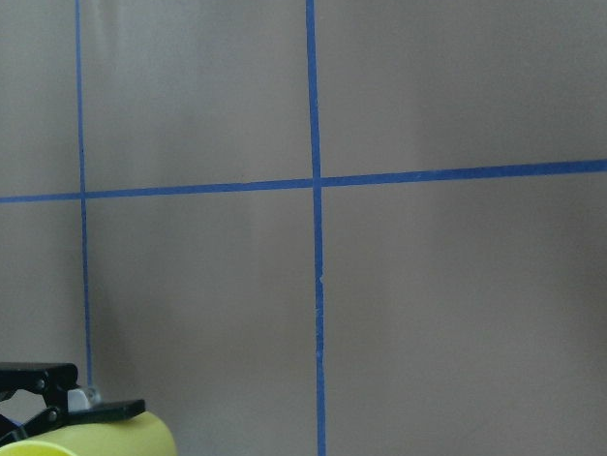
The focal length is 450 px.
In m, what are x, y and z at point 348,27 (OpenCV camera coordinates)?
(0.045, -0.202, 0.450)

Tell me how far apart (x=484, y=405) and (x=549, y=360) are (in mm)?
70

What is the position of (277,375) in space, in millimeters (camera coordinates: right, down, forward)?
(-30, 167, 508)

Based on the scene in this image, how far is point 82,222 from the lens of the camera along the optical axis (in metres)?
0.669

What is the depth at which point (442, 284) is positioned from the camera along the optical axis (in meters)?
0.413

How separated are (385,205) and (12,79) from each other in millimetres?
687

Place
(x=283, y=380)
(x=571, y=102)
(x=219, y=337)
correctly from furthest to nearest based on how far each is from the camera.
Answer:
(x=219, y=337)
(x=283, y=380)
(x=571, y=102)

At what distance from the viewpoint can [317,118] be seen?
0.471 m

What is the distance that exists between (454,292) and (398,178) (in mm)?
119

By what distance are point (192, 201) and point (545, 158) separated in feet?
1.283

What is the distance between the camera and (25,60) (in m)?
0.727

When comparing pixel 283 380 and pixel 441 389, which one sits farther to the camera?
pixel 283 380

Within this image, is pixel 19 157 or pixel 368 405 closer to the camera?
pixel 368 405

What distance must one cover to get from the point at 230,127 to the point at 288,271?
18.3cm

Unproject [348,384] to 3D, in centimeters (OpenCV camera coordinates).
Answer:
(4.6, 16.3, 46.5)

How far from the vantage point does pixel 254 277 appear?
519 mm

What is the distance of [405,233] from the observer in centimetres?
42.9

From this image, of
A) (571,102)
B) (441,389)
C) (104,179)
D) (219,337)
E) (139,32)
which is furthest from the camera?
(104,179)

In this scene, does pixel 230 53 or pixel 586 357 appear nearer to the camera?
pixel 586 357

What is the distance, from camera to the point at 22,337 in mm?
759

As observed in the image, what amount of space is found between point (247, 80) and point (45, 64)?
39.8cm

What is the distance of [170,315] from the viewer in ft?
1.925

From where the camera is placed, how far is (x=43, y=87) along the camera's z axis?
0.706 metres
